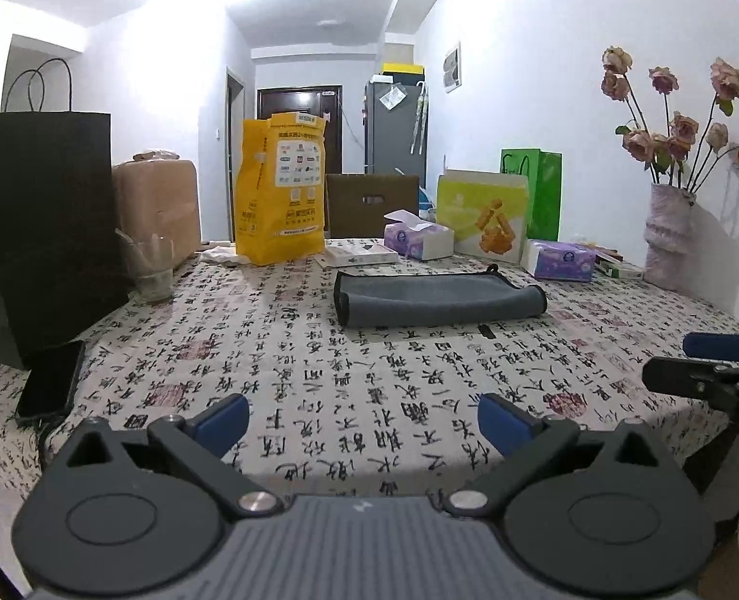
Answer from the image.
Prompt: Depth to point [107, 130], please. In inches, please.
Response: About 16.2 in.

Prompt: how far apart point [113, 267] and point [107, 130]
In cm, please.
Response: Approximately 22.7 cm.

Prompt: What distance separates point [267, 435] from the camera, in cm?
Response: Roughly 25.9 cm.

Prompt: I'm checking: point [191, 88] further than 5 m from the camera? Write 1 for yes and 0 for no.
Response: 0

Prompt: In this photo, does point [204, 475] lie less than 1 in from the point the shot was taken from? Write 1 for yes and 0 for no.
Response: 0

